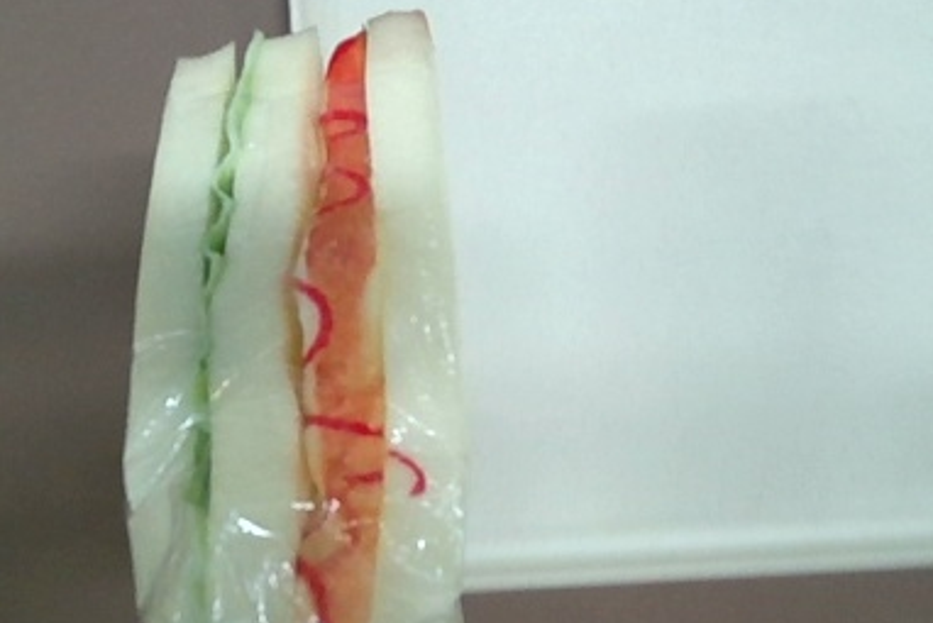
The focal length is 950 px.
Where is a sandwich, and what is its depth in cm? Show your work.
Location: (296, 428)
Edge pixels: (126, 449), (460, 419)
Apparent size = sqrt((460 - 126)^2 + (449 - 419)^2) = 335 px
Real size ≈ 4.9 cm
Depth = focal length * real size / apparent size = 950 * 4.9 / 335 = 13.9 cm
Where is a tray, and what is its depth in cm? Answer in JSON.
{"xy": [816, 184], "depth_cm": 34.8}
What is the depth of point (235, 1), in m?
0.33
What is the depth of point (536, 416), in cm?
35.8
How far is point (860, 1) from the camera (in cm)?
33.7
